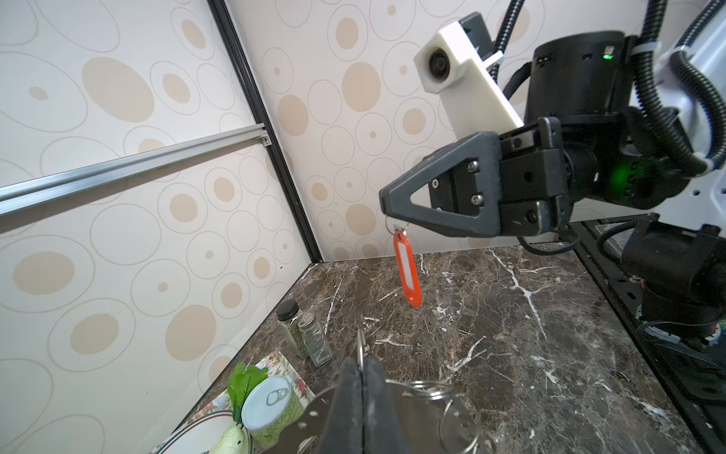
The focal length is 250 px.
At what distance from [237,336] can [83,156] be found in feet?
1.466

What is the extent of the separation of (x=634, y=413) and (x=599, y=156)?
0.920 feet

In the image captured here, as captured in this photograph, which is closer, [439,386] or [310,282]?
[439,386]

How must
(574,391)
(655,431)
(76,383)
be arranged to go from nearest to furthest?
(655,431)
(574,391)
(76,383)

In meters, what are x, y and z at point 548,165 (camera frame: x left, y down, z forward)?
(-0.111, -0.034, 0.149)

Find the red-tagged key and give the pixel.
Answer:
(407,271)

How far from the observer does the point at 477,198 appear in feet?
0.550

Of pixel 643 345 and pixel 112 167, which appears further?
pixel 112 167

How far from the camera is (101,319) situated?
41.9 centimetres

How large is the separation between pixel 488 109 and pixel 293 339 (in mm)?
470

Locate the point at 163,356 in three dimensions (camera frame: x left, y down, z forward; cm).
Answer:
(38.1, 23.4, 49.0)

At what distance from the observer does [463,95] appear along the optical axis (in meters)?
0.189

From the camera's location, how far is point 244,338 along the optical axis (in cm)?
63.7

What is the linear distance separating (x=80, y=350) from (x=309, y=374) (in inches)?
14.17

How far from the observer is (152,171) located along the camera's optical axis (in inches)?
19.89

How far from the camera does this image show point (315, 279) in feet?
2.508

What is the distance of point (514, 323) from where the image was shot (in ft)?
1.402

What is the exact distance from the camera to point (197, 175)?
587mm
